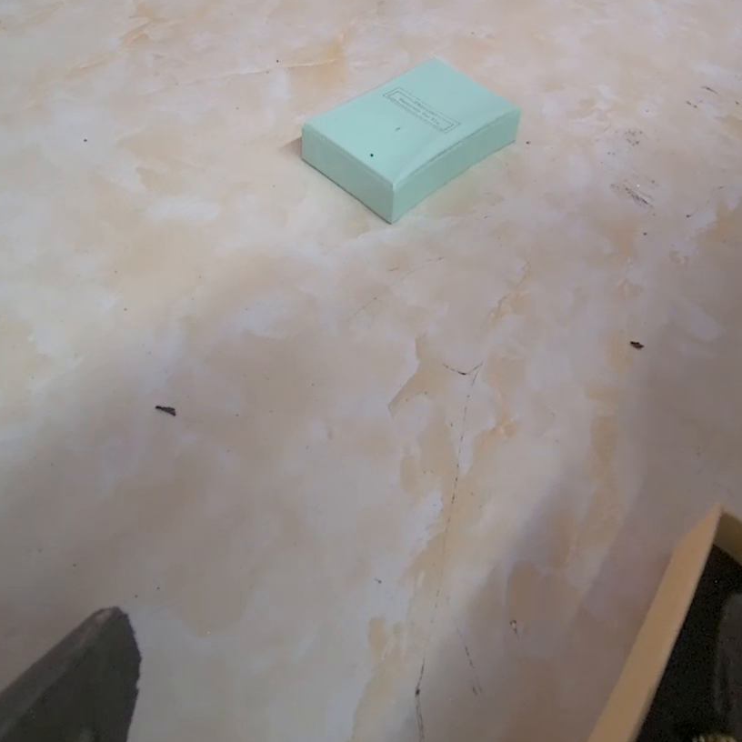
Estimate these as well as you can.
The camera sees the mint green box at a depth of 9.6 in.
